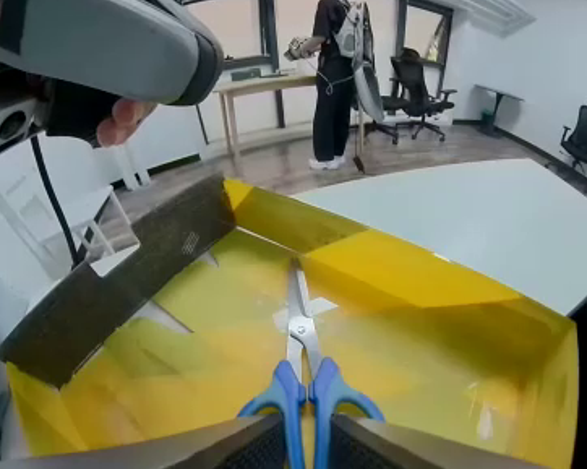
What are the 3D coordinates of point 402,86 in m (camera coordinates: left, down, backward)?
(-1.190, -1.729, -2.563)

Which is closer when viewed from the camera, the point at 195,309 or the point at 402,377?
the point at 402,377

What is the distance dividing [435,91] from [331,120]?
103.43 inches

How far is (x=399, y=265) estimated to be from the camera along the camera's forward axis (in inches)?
5.27

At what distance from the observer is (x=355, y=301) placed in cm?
14.9

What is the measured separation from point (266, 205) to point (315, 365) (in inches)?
4.53

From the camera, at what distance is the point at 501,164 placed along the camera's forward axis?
0.341m

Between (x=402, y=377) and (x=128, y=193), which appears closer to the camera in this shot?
(x=402, y=377)

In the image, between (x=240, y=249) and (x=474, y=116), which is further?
(x=474, y=116)

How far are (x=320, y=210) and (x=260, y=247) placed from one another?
0.066m

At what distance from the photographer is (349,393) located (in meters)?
0.109

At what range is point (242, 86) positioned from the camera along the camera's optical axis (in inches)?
72.32

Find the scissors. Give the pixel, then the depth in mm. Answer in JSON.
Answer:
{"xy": [305, 401], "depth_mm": 111}

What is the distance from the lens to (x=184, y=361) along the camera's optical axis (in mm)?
125

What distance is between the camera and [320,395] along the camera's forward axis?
0.108 metres

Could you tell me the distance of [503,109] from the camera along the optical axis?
3113 mm

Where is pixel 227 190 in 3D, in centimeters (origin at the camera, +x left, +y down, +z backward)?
(5.2, -3.6, -19.8)

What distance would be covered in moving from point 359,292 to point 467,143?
3736 mm
